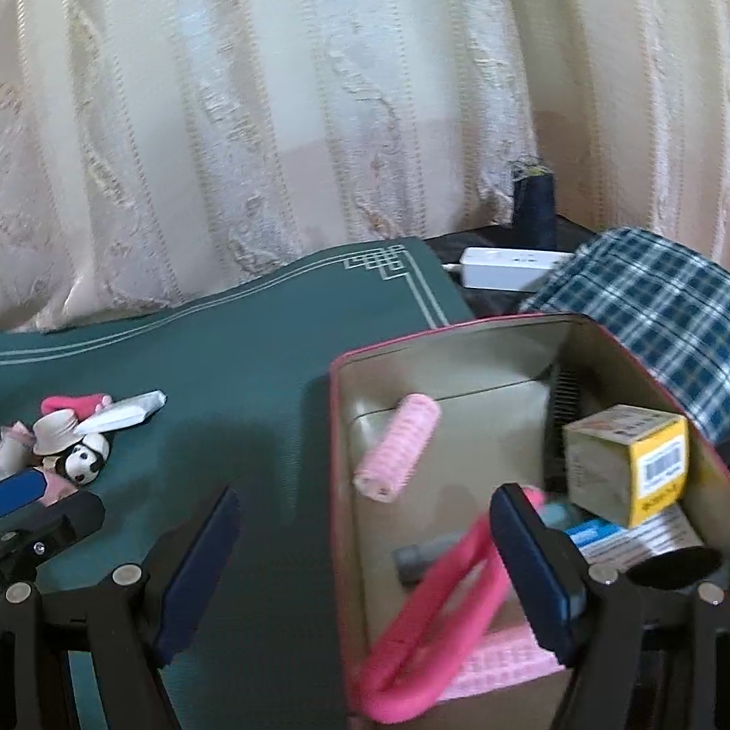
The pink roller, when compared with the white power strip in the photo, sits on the left.
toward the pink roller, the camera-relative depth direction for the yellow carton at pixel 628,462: farther
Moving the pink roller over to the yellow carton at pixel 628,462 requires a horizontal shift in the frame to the right.
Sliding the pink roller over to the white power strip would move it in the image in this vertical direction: up.
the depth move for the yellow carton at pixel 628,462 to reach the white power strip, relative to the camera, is farther
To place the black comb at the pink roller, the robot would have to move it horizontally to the left in the image.
